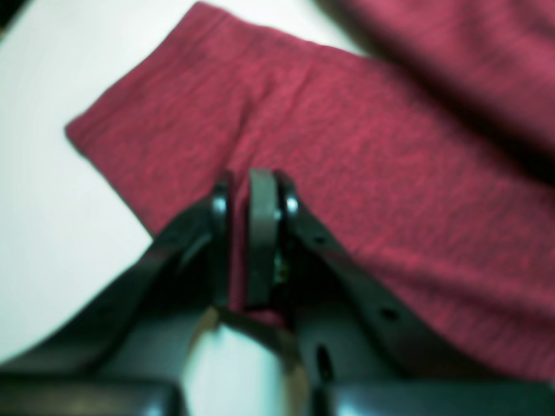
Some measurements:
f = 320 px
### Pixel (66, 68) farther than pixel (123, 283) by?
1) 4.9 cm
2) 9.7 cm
2

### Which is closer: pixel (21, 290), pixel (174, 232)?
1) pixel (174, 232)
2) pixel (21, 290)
1

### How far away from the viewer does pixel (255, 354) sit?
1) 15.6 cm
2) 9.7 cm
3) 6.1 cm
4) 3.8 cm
2

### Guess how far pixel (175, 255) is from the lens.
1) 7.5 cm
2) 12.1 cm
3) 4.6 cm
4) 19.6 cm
1

